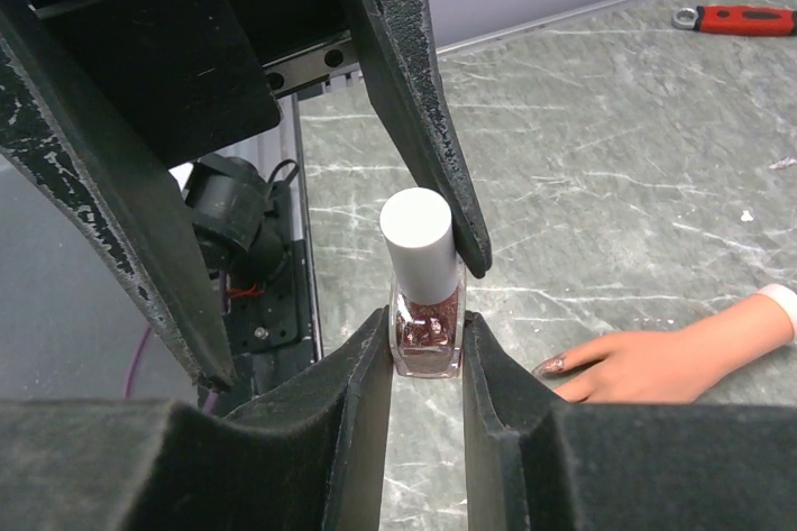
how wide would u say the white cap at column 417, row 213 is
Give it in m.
0.014 m
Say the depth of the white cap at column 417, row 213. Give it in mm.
106 mm
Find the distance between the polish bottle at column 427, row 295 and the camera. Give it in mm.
122 mm
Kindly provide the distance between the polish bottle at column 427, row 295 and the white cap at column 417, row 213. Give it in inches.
1.0 in
